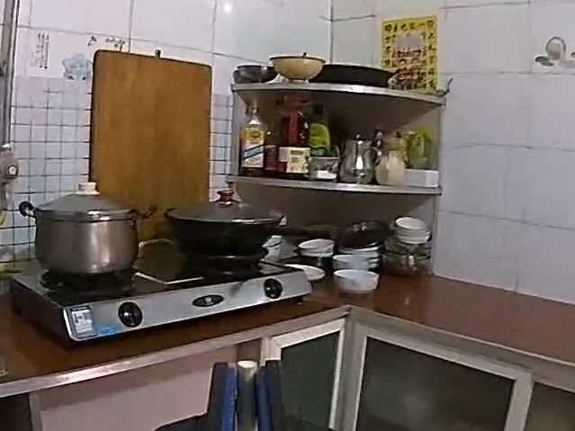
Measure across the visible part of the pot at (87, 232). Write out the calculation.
Physical size ≈ 25.2 cm
Edges: (35, 249), (139, 214)
Apparent size = √((139 - 35)² + (249 - 214)²) = 110 px
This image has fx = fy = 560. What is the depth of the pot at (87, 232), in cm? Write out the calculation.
Depth = focal length × physical size / apparent size = 560 × 25.2 / 110 = 128.3 cm
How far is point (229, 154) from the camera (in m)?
1.917
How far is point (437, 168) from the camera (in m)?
1.906
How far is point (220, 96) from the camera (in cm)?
186.0
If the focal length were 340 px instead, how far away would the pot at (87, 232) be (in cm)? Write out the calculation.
Depth = focal length × physical size / apparent size = 340 × 25.2 / 110 = 77.9 cm
